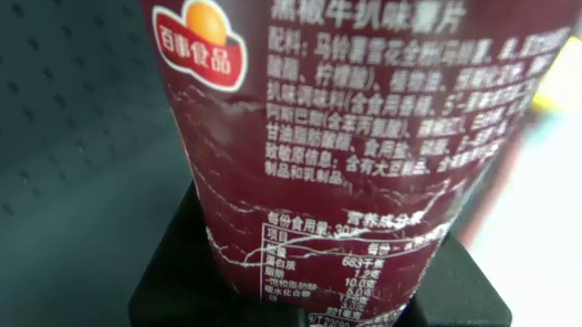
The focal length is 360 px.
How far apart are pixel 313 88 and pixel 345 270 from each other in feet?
0.111

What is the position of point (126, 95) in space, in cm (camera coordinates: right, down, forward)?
(-15.0, -6.2, 32.4)

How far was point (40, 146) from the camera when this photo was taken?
281 mm

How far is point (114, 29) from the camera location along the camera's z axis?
280 millimetres

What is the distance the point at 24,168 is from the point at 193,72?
30.5cm

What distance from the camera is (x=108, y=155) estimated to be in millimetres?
341

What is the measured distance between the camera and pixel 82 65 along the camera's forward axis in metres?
0.274

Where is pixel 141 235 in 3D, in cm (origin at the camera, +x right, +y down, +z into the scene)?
(-12.7, 6.2, 30.5)

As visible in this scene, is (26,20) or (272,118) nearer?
(272,118)

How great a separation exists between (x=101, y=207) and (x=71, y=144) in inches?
2.41

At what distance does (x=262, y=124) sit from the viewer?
4.9 centimetres

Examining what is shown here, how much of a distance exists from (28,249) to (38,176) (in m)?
0.059

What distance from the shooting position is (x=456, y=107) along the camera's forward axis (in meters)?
0.045

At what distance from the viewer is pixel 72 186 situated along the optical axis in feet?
1.060

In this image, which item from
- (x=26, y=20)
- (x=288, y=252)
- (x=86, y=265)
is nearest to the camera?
(x=288, y=252)

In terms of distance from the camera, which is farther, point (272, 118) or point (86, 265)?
point (86, 265)

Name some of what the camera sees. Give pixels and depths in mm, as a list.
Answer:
- can (357, 139): 48 mm

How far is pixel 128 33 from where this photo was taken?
0.962 ft
